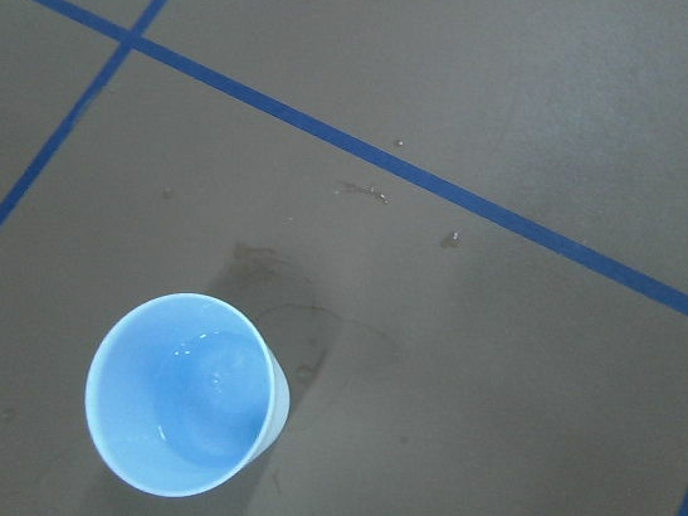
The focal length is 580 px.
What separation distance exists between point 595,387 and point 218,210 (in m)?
0.224

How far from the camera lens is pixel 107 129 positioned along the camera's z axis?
35.5cm

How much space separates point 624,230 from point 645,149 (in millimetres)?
49

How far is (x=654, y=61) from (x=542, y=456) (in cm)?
22.9

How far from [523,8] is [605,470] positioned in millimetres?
261

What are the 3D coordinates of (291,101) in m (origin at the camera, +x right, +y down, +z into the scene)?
(-0.032, -0.094, 0.346)

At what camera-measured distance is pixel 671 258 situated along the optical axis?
0.305m

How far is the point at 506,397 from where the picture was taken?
0.978 feet

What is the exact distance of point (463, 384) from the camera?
0.989ft

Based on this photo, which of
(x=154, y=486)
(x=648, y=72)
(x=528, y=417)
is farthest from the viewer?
(x=648, y=72)

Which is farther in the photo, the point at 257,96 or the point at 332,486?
the point at 257,96

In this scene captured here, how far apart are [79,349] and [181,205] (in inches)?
3.86

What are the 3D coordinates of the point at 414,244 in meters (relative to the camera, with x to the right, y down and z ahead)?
(0.039, -0.007, 0.320)

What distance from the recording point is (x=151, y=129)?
0.352 meters

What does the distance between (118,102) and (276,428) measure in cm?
22.2

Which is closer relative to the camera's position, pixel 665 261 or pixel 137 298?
pixel 665 261

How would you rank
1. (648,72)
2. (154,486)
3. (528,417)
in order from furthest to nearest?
(648,72) > (528,417) > (154,486)

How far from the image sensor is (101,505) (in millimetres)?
306

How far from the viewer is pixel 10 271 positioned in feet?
1.116

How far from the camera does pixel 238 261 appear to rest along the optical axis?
328 millimetres

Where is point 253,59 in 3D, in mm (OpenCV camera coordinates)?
(-56, -122, 355)

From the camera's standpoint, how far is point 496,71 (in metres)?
0.338
